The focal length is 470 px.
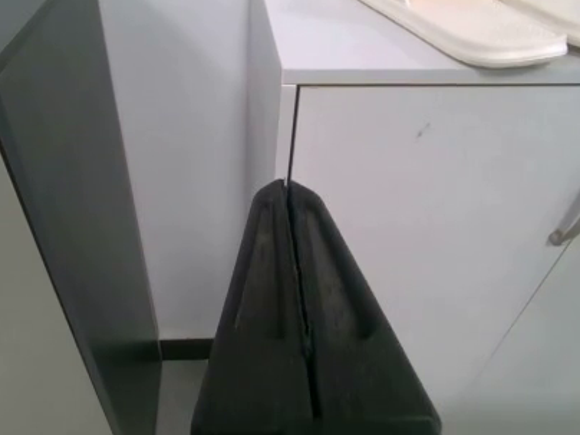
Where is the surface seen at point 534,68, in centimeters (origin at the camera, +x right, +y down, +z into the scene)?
(10.5, -6.5, 21.2)

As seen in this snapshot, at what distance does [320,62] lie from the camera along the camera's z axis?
0.665 ft

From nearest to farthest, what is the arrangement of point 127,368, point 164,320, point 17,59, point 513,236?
point 17,59 < point 513,236 < point 127,368 < point 164,320

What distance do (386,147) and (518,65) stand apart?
63 millimetres

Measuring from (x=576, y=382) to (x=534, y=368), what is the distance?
6.1cm

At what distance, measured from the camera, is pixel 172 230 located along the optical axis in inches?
20.00

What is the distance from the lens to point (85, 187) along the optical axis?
12.12 inches

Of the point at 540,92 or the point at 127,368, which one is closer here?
the point at 540,92

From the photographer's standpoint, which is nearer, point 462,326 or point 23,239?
point 23,239

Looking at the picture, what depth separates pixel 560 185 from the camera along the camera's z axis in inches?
10.33

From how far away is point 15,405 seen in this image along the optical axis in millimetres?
350

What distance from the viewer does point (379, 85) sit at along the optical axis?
0.681 feet

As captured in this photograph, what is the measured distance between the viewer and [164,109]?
0.407 meters

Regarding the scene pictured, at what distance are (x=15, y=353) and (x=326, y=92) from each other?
267 mm

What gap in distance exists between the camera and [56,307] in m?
0.274

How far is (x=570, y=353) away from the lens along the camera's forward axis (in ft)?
1.301

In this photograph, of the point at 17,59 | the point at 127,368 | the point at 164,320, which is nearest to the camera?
the point at 17,59

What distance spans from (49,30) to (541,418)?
21.38 inches

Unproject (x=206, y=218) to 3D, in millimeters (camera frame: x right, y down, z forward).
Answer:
(-91, 2, 502)

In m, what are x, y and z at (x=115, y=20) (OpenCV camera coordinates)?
(-0.134, -0.151, 0.350)

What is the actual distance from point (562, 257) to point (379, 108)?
0.173 meters

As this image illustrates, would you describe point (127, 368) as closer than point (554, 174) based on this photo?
No

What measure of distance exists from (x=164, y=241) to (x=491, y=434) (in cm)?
40.2
